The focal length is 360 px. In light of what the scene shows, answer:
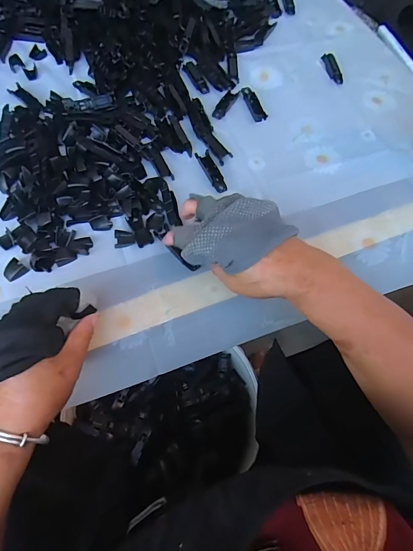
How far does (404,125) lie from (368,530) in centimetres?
48.1

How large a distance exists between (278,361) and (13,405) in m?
0.321

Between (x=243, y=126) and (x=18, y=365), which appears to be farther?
(x=243, y=126)

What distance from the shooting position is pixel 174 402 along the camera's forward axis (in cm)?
54.8

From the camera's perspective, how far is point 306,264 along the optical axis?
0.311 meters

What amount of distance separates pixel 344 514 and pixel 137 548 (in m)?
0.140

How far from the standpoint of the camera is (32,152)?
0.421m

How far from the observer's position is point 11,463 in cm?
24.6

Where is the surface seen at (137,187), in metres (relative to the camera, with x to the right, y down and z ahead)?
(-0.082, -0.104, 0.423)

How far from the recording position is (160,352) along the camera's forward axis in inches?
14.59

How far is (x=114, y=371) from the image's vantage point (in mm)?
359

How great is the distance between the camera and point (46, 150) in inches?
16.94

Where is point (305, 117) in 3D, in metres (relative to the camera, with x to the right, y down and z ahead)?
(0.138, -0.220, 0.495)

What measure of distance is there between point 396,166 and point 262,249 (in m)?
0.265

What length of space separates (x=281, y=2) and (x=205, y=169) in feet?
1.265

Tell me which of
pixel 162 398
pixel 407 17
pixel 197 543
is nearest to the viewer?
pixel 197 543

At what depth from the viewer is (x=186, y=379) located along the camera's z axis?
1.874 feet

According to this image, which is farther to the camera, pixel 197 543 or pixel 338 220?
pixel 338 220

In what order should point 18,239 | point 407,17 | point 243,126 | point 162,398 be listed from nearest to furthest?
1. point 18,239
2. point 243,126
3. point 162,398
4. point 407,17

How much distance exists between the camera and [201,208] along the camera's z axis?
1.175 ft

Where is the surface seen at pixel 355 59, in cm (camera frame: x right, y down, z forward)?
(23.0, -33.2, 54.7)

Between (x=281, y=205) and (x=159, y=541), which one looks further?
(x=281, y=205)

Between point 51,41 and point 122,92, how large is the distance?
0.491 ft
